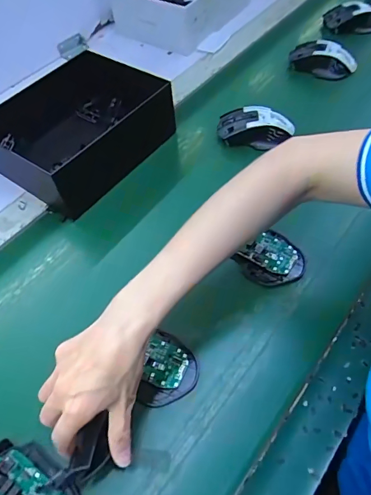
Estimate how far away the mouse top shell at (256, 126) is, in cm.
57.1
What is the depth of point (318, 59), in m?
0.62
